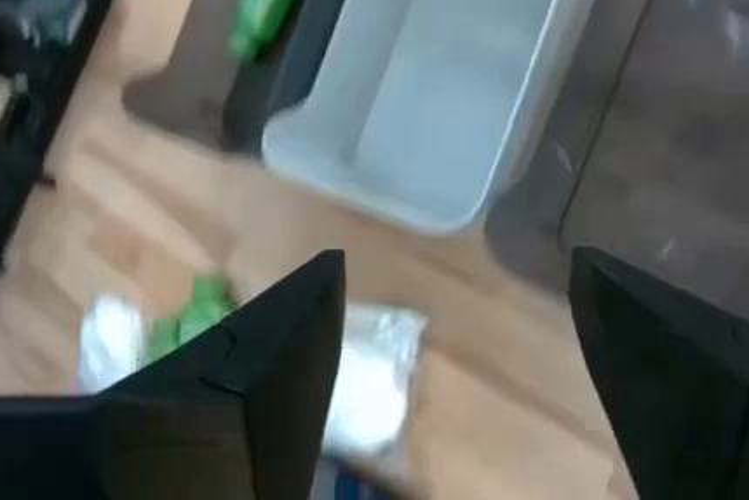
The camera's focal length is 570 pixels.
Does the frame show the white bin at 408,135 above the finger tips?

yes

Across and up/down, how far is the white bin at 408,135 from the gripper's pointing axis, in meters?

0.016 m to the left; 0.042 m down

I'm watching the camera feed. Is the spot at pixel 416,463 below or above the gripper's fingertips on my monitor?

below

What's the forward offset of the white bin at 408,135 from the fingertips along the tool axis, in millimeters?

254 mm

